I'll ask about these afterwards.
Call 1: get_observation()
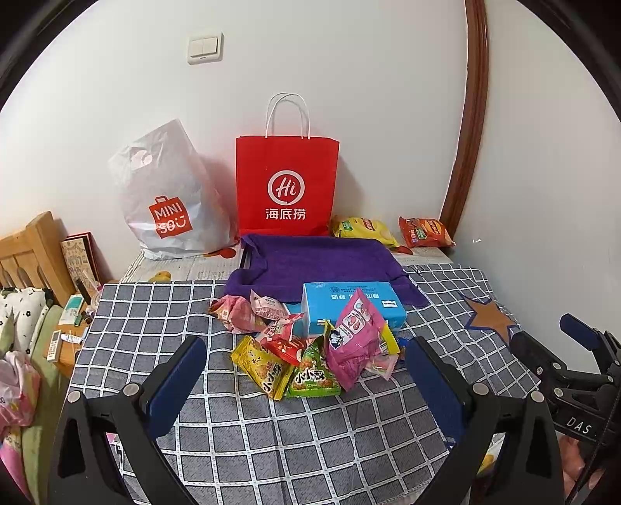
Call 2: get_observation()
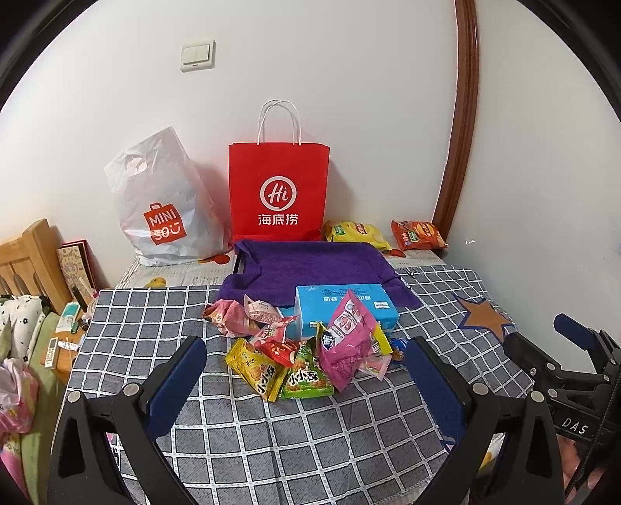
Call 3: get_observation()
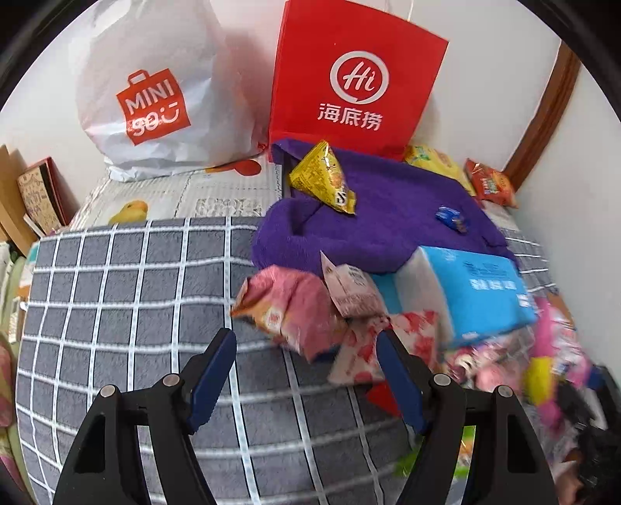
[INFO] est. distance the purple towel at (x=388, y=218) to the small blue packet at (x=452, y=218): 0.114 metres
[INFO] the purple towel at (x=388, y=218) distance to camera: 0.292 metres
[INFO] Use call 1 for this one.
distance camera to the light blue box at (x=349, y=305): 0.292 metres
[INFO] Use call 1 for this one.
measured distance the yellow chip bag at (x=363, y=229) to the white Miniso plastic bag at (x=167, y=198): 0.498 metres
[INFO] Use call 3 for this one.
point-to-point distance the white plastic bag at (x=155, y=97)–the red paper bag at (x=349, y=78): 0.250 metres
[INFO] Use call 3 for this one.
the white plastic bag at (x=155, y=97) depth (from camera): 0.184 metres
